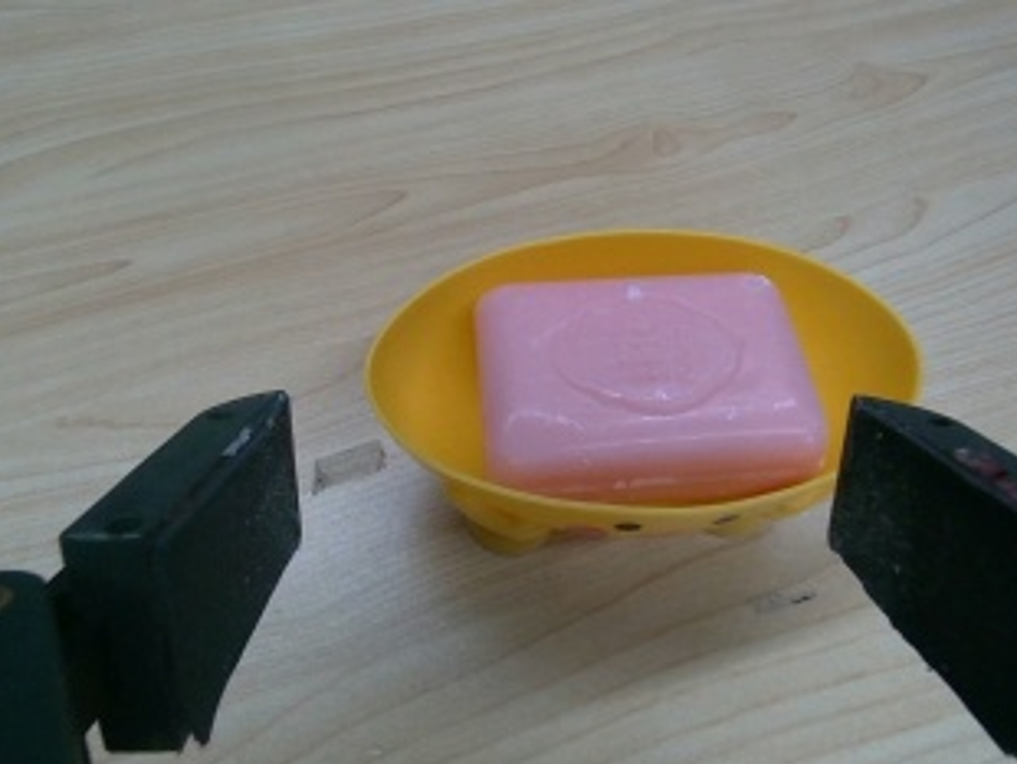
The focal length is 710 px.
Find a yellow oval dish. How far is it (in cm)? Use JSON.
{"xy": [418, 372], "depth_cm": 17.4}
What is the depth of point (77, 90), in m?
0.286
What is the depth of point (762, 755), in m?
0.172
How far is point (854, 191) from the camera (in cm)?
26.9
